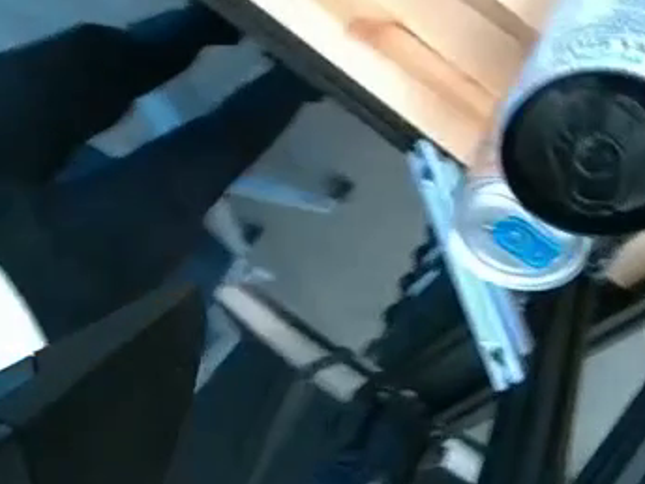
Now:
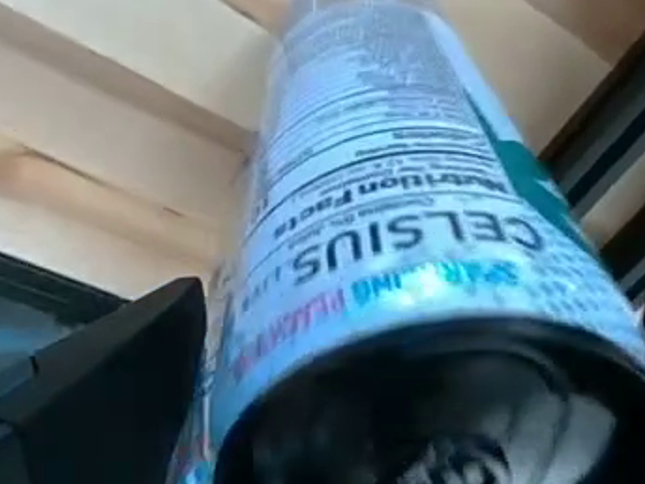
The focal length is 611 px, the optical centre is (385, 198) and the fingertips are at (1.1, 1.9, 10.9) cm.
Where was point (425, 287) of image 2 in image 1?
[603, 60]
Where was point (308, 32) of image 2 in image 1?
out of view
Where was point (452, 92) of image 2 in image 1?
out of view
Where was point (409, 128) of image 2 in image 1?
[623, 10]
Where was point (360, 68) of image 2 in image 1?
out of view
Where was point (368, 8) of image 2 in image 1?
out of view
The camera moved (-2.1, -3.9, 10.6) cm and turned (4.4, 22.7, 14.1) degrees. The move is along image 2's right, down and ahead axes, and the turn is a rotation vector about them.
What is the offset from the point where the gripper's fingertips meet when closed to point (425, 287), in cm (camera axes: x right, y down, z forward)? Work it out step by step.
Same point in image 1: (603, 60)
Lens distortion: small
Without the rotation = (603, 60) rotated by (-4.4, -22.7, -14.1) degrees = (322, 97)
Shift in y = 97 - 287 = -190 px
Pixels from centre = 97 - 198 = -101 px
Depth = (focal length · move down - pixels from centre · move ahead) / shift = (611 · (-3.9) - (-101) · 10.6) / (-190) = (-2382.9 - (-1070.6)) / (-190) = -1312.3 / (-190) = 6.9 cm
Right of the camera = (x - centre x) · depth / focal length = (425 - 385) · 6.9 / 611 = 0.5 cm
Down from the camera = (y - centre y) · depth / focal length = (287 - 198) · 6.9 / 611 = 1.0 cm
From the fingertips = (right, down, depth) - fingertips = (0.5, 1.0, 6.9) - (1.1, 1.9, 10.9) = (-0.6, -0.9, -4.0) cm
Between the fingers? no
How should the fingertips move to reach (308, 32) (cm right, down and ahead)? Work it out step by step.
Same point in image 1: out of view, so can't triangulate
Estimated depth ≈ 15.1 cm
Right of the camera = (x - centre x) · depth / focal length = (308 - 385) · 15.1 / 611 = -1.9 cm
Down from the camera = (y - centre y) · depth / focal length = (32 - 198) · 15.1 / 611 = -4.1 cm
From the fingertips = (right, down, depth) - fingertips = (-1.9, -4.1, 15.1) - (1.1, 1.9, 10.9) = (-3.0, -6.0, 4.2) cm
Between the fingers? no
